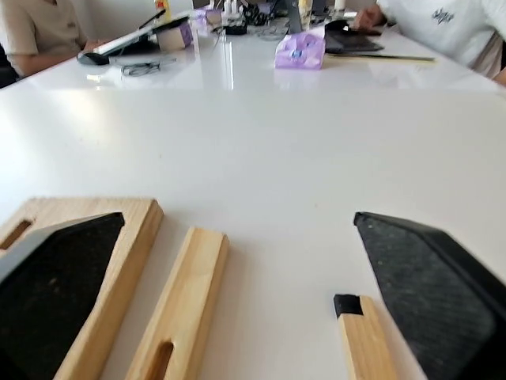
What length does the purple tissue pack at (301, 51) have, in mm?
116
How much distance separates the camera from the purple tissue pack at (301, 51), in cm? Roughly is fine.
57
